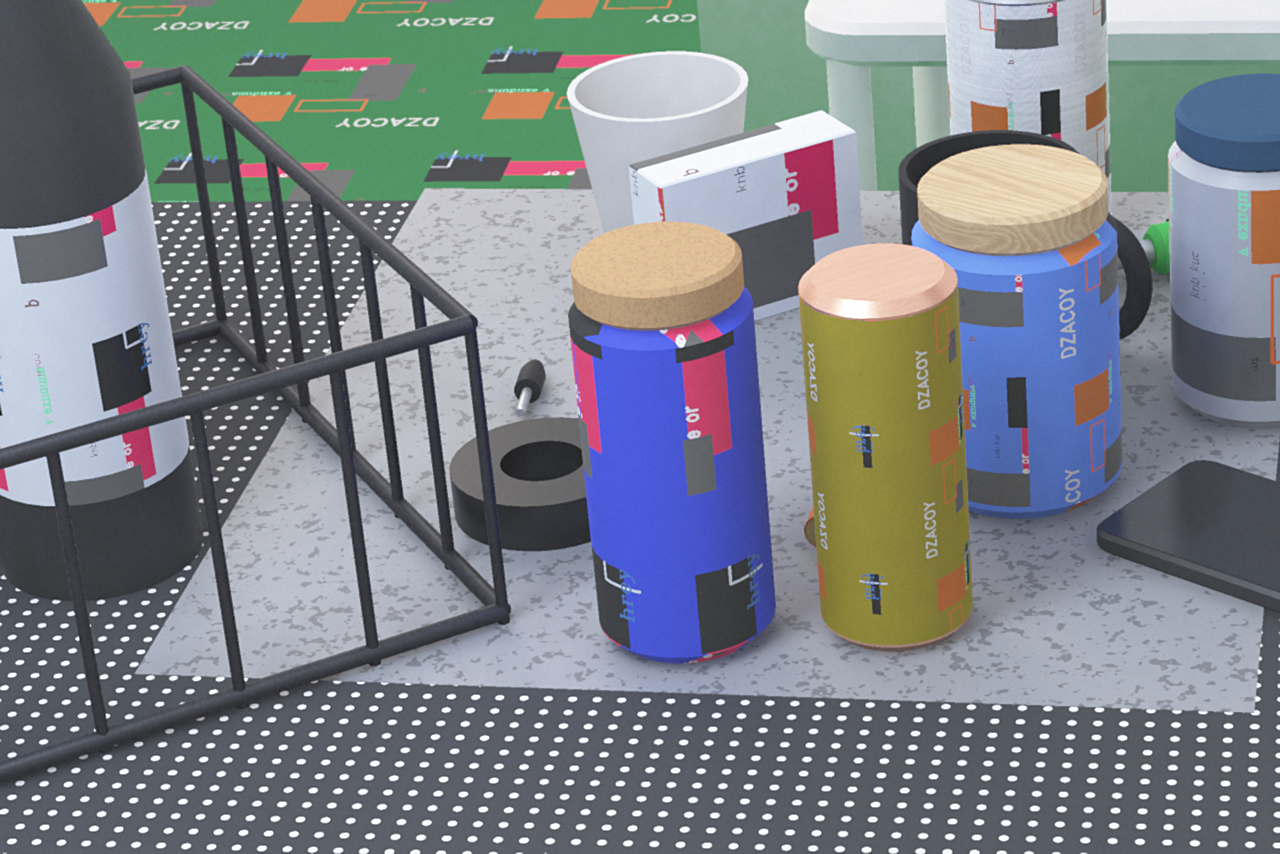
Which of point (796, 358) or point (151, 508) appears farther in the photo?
point (796, 358)

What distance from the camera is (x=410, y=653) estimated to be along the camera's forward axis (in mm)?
1277

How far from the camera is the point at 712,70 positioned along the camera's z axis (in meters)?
1.548

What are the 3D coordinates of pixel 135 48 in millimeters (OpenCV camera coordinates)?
(-510, -383, 3671)

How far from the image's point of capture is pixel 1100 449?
1.318m

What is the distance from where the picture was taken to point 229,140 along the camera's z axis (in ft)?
4.695

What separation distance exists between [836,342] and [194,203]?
52.7 centimetres

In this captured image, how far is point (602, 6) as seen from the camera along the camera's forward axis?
3667 mm

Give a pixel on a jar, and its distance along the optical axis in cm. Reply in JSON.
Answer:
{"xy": [1031, 323], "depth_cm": 128.2}

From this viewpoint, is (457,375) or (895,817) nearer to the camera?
(895,817)

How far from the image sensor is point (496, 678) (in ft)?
4.124

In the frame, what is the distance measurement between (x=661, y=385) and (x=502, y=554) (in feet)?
0.373

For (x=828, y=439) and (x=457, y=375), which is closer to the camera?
(x=828, y=439)

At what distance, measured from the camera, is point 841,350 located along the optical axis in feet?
3.928

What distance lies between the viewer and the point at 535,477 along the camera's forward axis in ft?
4.517

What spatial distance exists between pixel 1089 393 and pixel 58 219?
37.1cm

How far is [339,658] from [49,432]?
0.448 ft

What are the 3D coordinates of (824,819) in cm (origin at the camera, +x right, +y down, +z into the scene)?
(5.9, 12.6, 116.4)
